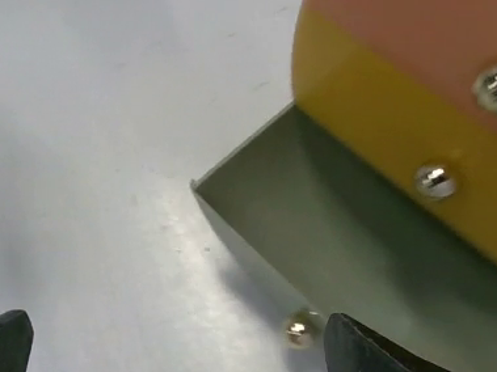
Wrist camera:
**At what distance from the camera does the small brass knob at <436, 182> appear?
(A) 49.8 cm (B) 25.3 cm**
(B) 25.3 cm

**Tell me the width of the small brass knob at <436, 182> in the real world.**
1.9 cm

